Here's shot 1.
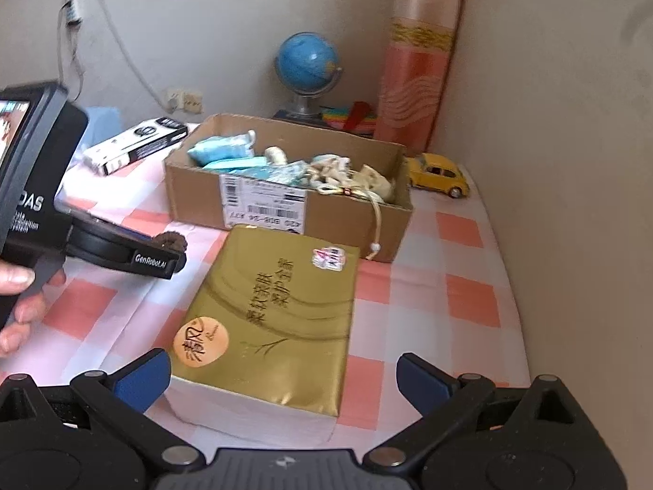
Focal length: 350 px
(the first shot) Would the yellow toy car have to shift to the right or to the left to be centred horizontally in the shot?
Left
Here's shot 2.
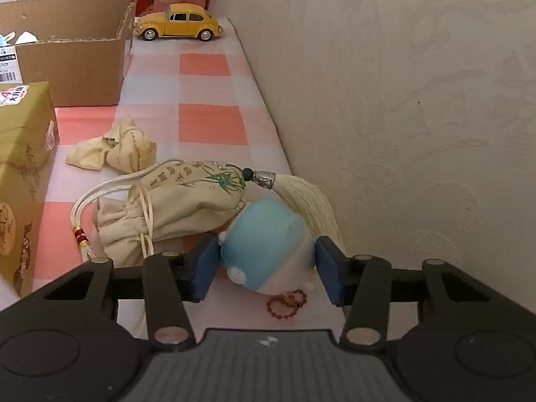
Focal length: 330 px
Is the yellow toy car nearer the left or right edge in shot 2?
Left
